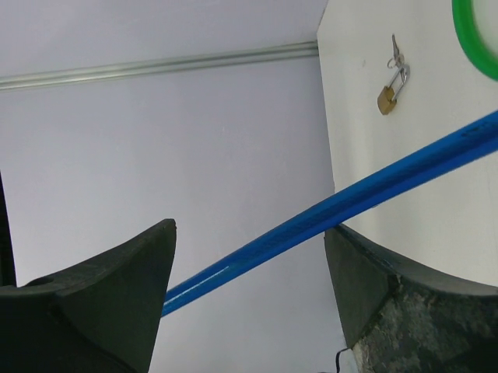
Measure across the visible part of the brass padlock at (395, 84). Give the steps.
Real size ≈ 6.7 cm
Endpoints: (380, 111), (407, 65)
Size in pixels = √((407 − 380)² + (111 − 65)²) = 53 px
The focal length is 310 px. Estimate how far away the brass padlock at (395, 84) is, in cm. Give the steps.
Distance from the camera = focal length × real size ÷ size in pixels = 310 × 6.7 ÷ 53 = 39.2 cm
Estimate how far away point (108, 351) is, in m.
0.080
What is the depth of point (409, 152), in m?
0.380
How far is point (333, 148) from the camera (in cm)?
73.8
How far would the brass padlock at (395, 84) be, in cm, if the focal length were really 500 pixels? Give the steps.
Distance from the camera = focal length × real size ÷ size in pixels = 500 × 6.7 ÷ 53 = 63.2 cm
